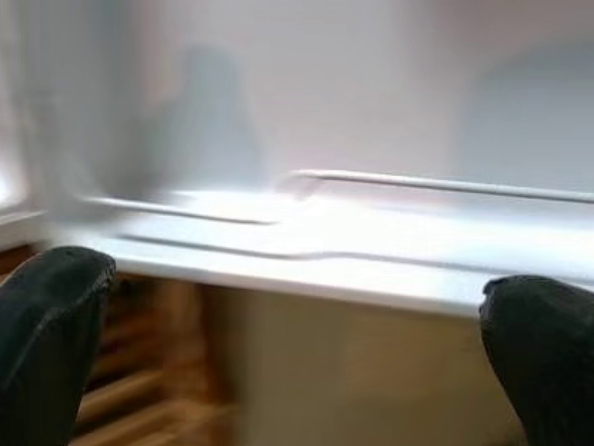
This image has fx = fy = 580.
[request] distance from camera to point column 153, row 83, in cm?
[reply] 28.1 cm
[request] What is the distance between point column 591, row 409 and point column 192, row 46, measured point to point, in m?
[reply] 0.236 m
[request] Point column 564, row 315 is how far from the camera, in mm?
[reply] 81 mm
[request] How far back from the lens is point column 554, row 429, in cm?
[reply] 8.2 cm
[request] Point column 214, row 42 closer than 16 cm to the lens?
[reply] no
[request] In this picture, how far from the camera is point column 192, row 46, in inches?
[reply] 10.5 in
